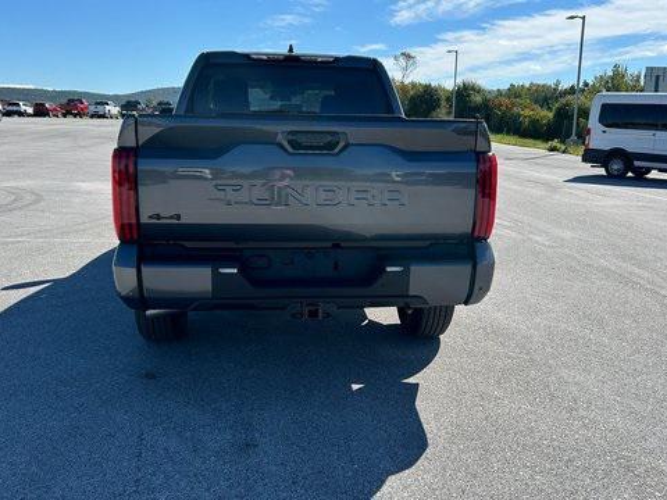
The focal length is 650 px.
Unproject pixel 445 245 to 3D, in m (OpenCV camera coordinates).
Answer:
(0.65, -0.03, 3.79)

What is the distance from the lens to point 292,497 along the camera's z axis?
2.79 meters

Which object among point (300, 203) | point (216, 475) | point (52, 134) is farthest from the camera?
point (52, 134)

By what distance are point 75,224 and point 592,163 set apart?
647 inches

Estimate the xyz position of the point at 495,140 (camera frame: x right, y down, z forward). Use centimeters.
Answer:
(1124, -758, 4552)

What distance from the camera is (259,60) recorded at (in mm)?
5260

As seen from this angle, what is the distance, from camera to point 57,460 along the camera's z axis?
119 inches

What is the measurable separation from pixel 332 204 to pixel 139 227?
104 centimetres

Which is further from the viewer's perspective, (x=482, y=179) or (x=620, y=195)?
(x=620, y=195)

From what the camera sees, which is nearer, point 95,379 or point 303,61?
point 95,379

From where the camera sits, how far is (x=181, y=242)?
356cm

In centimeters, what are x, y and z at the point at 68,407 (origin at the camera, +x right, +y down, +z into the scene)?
(-144, 86, 356)

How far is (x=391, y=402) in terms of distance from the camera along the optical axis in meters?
3.77

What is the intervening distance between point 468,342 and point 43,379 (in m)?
2.89

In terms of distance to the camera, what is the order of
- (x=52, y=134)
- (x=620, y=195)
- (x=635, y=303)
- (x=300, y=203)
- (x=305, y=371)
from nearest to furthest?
(x=300, y=203) < (x=305, y=371) < (x=635, y=303) < (x=620, y=195) < (x=52, y=134)

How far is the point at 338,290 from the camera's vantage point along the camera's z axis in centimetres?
364

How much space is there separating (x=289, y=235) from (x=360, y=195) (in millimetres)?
444

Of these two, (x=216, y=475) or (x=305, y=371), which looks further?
(x=305, y=371)

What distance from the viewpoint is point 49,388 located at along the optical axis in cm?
381

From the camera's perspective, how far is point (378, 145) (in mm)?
3551

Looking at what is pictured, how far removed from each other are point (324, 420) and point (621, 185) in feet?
53.5

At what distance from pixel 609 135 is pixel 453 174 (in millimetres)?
18246

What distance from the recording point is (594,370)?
172 inches
